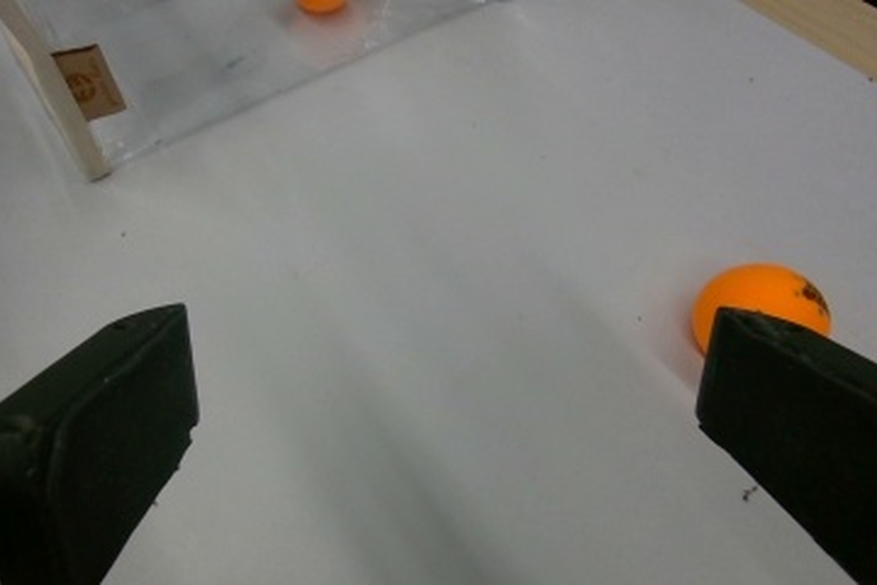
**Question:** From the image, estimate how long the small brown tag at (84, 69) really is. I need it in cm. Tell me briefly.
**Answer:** Probably 2.7 centimetres.

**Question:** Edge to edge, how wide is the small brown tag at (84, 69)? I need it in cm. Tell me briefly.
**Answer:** The small brown tag at (84, 69): about 1.7 centimetres.

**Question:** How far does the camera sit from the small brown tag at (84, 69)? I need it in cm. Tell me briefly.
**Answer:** About 20.5 centimetres.

